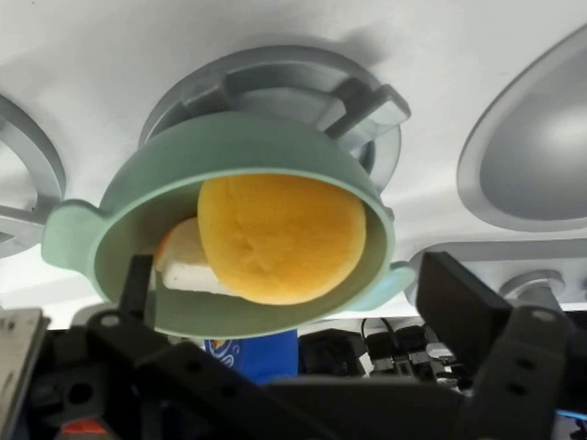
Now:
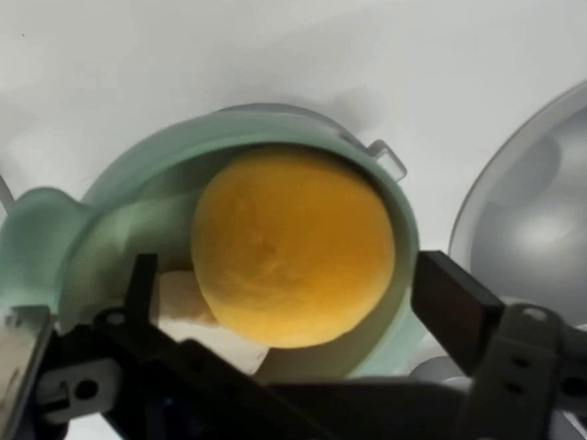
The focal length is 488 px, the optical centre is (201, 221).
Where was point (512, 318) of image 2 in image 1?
on the gripper
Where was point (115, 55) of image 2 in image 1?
[121, 13]
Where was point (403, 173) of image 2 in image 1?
[406, 115]
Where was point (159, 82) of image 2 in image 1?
[167, 34]
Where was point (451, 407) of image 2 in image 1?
on the gripper
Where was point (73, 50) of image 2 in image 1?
[80, 12]
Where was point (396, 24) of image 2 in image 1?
out of view
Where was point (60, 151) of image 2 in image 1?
[82, 100]
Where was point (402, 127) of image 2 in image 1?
[417, 57]
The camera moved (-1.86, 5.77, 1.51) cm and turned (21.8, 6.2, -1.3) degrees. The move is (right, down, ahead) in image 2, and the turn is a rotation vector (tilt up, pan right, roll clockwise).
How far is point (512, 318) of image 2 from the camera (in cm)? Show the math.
In image 1: it moves with the camera, so can't triangulate
Depth ≈ 11.9 cm
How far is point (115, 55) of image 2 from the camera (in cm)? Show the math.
In image 1: (121, 13)
Lens distortion: small
With the camera's turn undone = (121, 13) rotated by (-21.8, -6.2, 1.3) degrees = (76, 206)
Disparity in y = 206 - 55 = 151 px
Pixels from centre = 206 - 221 = -15 px
Depth = (focal length × move down - pixels from centre × move ahead) / disparity = (488 × 5.77 - (-15) × 1.51) / 151 = (2815.76 - (-22.65)) / 151 = 2838.41 / 151 = 18.8 cm
